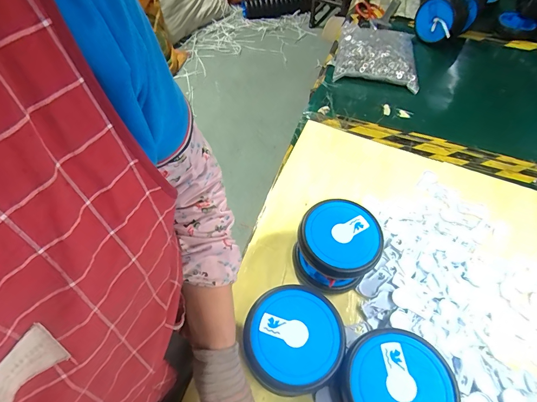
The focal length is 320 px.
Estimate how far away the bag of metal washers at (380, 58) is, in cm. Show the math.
Edges: (334, 58), (416, 71)
True span ≈ 24.7 cm
Span in pixels = √((416 - 334)² + (71 - 58)²) = 83 px
Depth = focal length · true span / span in pixels = 320 · 24.7 / 83 = 95.2 cm
